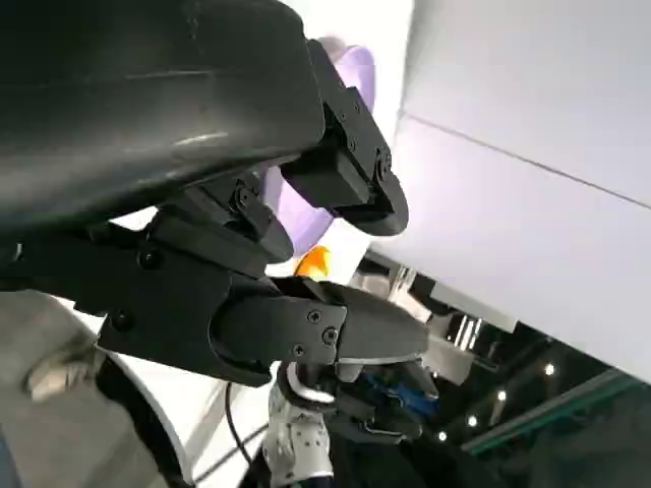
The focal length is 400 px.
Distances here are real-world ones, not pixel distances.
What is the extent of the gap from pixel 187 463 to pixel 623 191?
25.24 inches

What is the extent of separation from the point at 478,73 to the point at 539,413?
3698mm

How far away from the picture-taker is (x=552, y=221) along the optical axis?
2.103 ft

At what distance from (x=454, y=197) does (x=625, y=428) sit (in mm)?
3242

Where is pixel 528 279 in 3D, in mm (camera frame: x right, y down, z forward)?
(370, 63, 748)

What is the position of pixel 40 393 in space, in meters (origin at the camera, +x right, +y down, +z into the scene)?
(-0.779, 0.399, 1.060)

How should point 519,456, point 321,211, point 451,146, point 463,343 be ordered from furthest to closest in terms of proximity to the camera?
point 463,343
point 519,456
point 451,146
point 321,211

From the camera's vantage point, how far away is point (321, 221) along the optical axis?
17.38 inches

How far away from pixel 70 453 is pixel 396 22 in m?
1.526

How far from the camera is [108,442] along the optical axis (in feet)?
4.683

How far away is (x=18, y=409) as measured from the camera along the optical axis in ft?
3.370

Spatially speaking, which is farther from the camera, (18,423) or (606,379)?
(606,379)

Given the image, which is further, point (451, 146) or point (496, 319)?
point (496, 319)

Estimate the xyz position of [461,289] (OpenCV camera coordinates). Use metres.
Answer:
(0.284, 0.095, 0.872)

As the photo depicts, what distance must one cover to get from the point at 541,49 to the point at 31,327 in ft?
3.945

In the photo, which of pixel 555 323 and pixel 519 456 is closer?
pixel 555 323

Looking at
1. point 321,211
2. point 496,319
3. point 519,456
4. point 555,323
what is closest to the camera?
point 321,211

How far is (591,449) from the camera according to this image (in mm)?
3058

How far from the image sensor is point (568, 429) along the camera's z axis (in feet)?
10.797

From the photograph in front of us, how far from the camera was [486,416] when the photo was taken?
4.041m

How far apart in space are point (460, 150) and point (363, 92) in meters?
0.309

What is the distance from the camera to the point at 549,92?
51.7cm

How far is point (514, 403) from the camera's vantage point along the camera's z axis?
379.5cm
